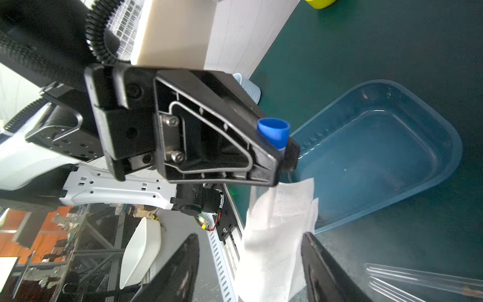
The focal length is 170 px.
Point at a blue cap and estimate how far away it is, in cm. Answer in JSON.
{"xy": [274, 128], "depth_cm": 8.5}
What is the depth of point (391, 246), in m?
0.23
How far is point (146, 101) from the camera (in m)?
0.10
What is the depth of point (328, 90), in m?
0.39
